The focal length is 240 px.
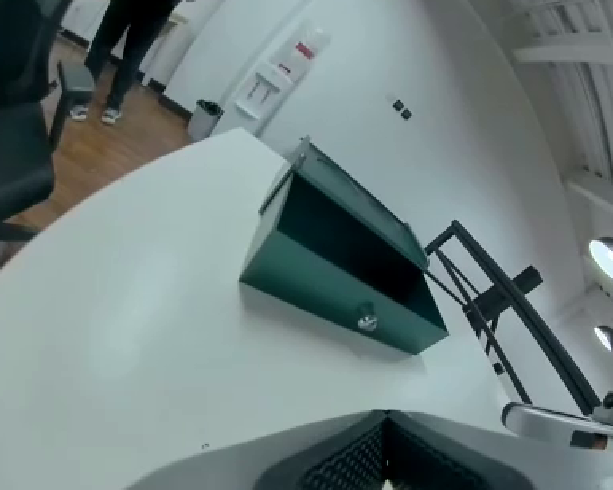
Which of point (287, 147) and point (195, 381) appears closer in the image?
point (195, 381)

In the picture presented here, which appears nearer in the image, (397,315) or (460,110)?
(397,315)

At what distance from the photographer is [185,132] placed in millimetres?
2114

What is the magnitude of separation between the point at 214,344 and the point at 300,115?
247.6cm

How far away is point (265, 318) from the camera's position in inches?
7.23

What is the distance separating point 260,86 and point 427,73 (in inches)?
56.74

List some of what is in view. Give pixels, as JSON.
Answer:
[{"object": "box", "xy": [346, 271]}]

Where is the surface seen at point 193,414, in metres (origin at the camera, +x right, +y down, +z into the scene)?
(-0.064, 0.082, 0.107)

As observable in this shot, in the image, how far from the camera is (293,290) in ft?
0.669

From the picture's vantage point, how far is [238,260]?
218 millimetres

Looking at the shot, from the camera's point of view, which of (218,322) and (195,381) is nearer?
(195,381)

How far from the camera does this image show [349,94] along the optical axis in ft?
6.966

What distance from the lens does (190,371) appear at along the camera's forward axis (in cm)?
12.5

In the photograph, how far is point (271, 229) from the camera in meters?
0.181

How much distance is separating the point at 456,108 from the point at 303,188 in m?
2.404

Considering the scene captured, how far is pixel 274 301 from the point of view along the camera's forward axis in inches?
8.01

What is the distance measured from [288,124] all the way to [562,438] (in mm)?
2615

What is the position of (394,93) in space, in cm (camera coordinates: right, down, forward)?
(70.4, -144.4, 201.9)
